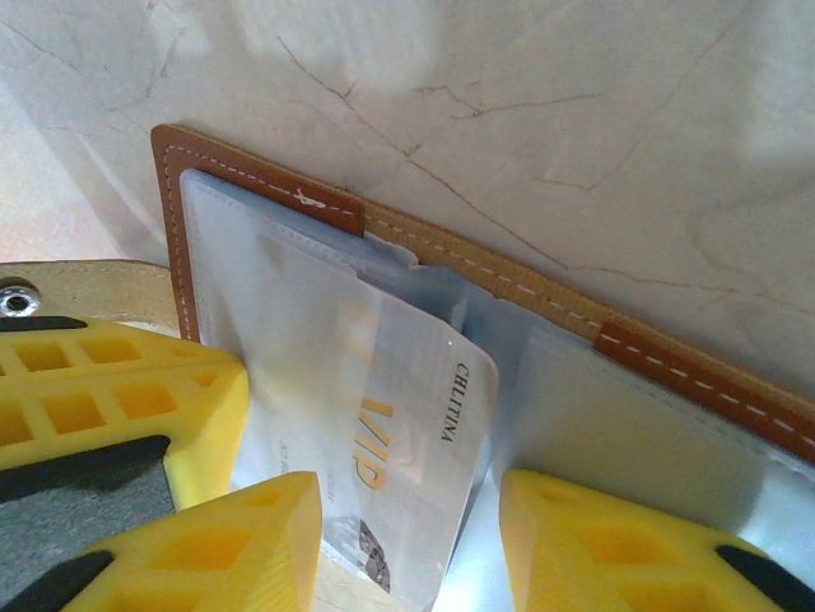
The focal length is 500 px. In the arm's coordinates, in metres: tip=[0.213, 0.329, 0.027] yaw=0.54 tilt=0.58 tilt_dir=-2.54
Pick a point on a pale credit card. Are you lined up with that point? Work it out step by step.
Pale credit card: pixel (420, 432)
Spot straight below the gripper: (425, 476)
Error right in the image ≈ -0.001 m
Error up in the image ≈ 0.010 m
Image right, in the arm's axes = (cos(yaw), sin(yaw)) = (cos(0.54), sin(0.54)) = (0.858, 0.514)
Image up, in the arm's axes = (-sin(yaw), cos(yaw)) = (-0.514, 0.858)
Move = error right × image right + error up × image up = -0.001 × (0.858, 0.514) + 0.010 × (-0.514, 0.858) = (-0.006, 0.008) m
Goal = tip + move = (0.213, 0.329) + (-0.006, 0.008) = (0.207, 0.337) m
Length of the move = √((-0.006)² + 0.008²) = 0.010 m
Lined up (within 0.02 m)? 0.010 < 0.02, so yes
